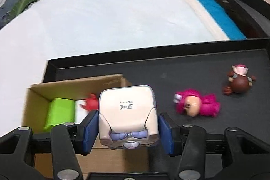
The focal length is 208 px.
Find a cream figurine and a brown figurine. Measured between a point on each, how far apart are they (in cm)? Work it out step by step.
Cream figurine: at (128, 114), depth ≈ 13.0 cm
Brown figurine: at (239, 79), depth ≈ 28.2 cm
Gap across the image ≈ 16.7 cm
Depth gap = 28.2 - 13.0 = 15.2 cm
Straight-line distance = √(gap across the image² + depth gap²) = √(16.7² + 15.2²) = 22.6 cm
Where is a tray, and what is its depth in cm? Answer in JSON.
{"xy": [165, 71], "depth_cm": 35.2}
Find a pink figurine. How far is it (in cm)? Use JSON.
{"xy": [197, 105], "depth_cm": 28.1}
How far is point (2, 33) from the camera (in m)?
0.526
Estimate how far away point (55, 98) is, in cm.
31.7
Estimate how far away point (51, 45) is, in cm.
44.9
